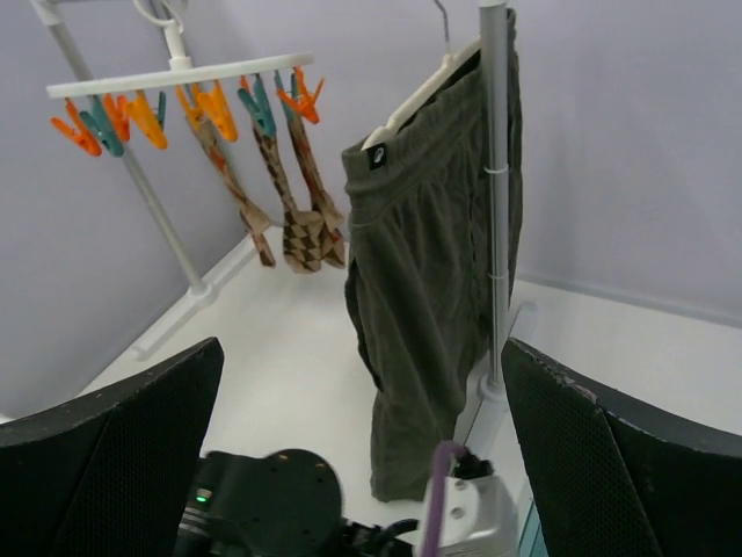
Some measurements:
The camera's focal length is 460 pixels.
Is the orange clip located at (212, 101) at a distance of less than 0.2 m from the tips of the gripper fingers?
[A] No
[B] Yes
[A]
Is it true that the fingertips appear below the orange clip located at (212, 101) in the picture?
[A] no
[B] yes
[B]
